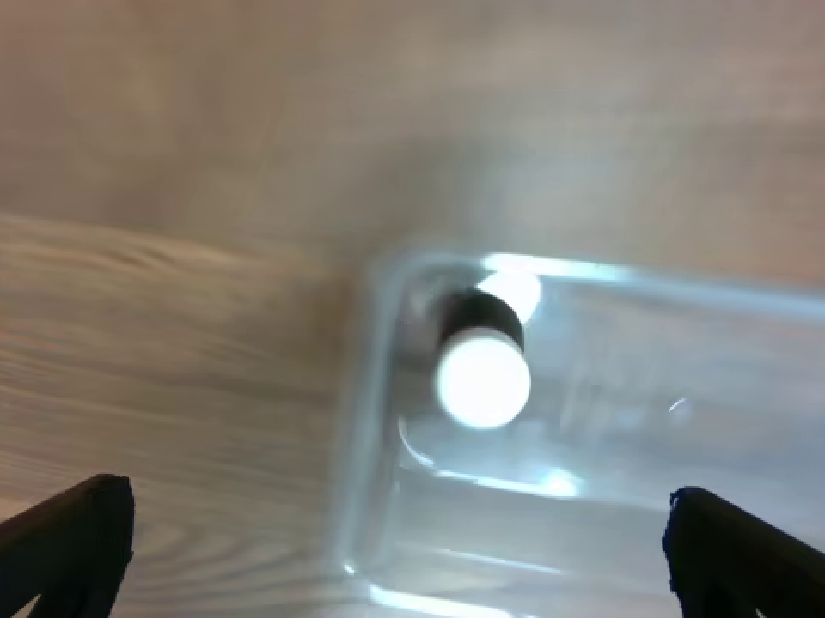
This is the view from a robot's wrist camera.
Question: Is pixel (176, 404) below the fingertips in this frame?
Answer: no

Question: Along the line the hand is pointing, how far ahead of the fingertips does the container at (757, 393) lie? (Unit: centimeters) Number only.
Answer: 15.6

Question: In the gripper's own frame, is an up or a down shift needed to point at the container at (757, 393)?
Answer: down

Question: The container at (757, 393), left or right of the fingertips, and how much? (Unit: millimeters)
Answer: right: 178

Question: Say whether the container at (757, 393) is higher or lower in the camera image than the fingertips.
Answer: higher

